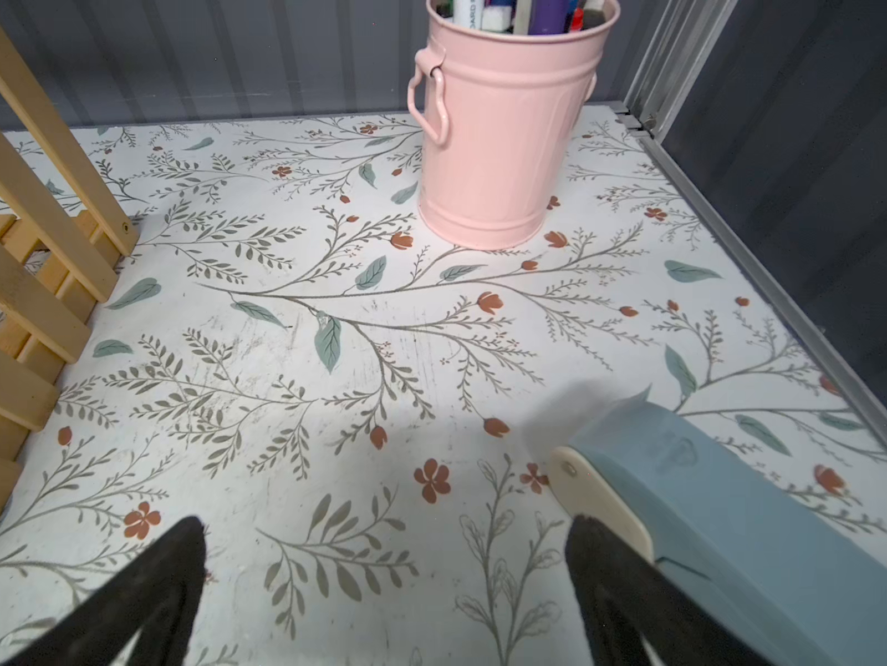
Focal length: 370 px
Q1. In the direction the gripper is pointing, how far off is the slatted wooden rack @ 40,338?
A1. 9.9 cm

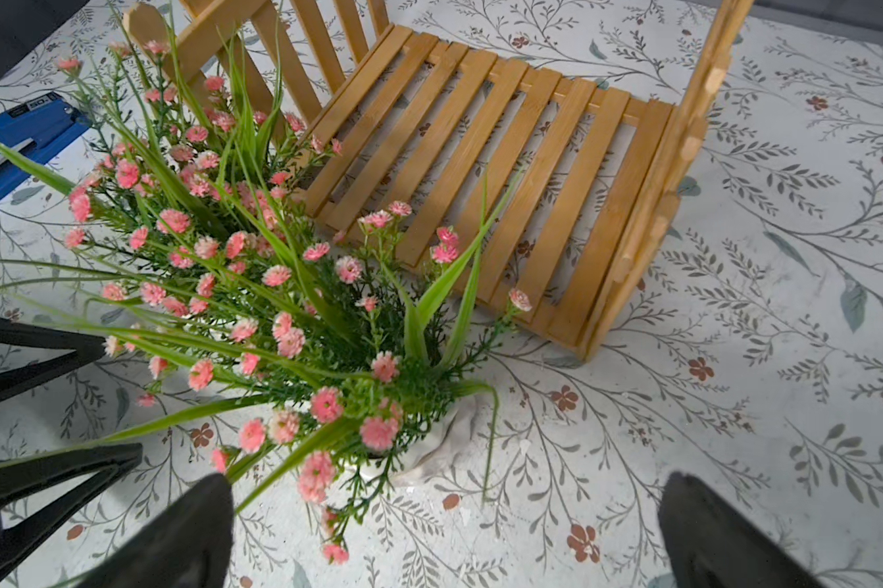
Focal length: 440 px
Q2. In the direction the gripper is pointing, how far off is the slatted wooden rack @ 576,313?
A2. 18.7 cm

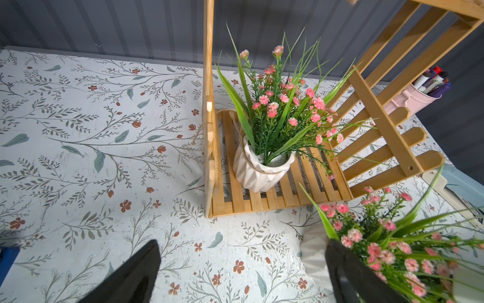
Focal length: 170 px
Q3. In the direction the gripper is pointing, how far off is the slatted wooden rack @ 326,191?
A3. 20.2 cm

